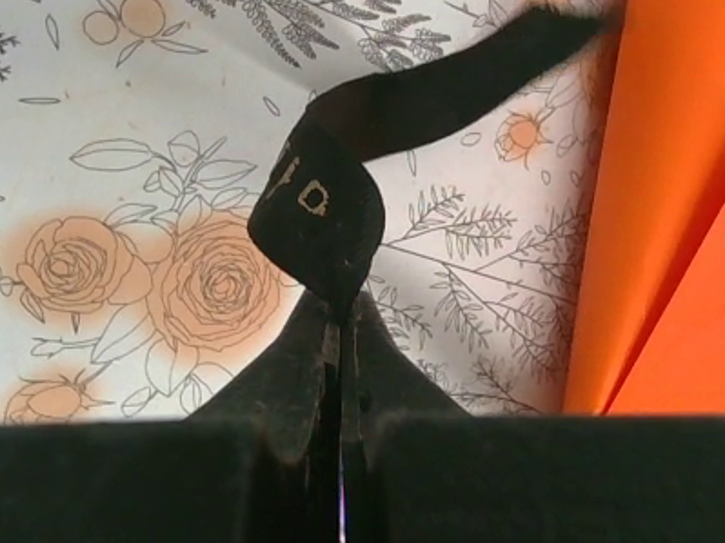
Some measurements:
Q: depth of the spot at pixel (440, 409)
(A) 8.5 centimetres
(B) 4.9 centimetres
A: A
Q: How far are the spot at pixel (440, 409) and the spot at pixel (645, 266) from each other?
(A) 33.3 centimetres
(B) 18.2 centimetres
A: B
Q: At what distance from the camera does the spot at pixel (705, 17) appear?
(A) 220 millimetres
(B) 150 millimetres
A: A
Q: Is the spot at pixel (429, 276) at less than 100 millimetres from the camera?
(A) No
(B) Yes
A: A
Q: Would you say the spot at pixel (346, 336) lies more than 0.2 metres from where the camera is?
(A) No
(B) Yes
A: A
